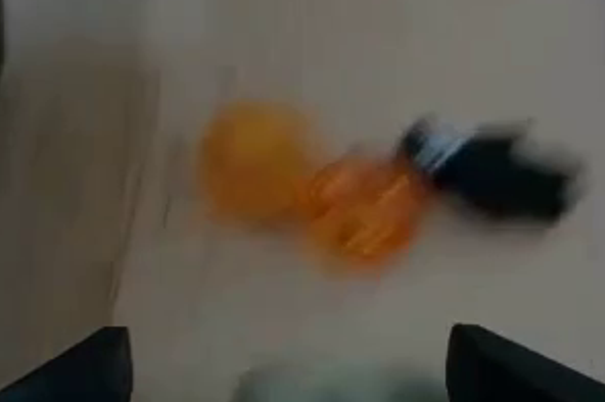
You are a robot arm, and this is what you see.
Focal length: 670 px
Quick one: tapping the orange ball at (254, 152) to move it farther from the orange pumpkin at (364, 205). left or right side, as seen in the image?
right
For the orange ball to have a larger x coordinate than the orange pumpkin, which way must the x-axis increase across the image: left or right?
left
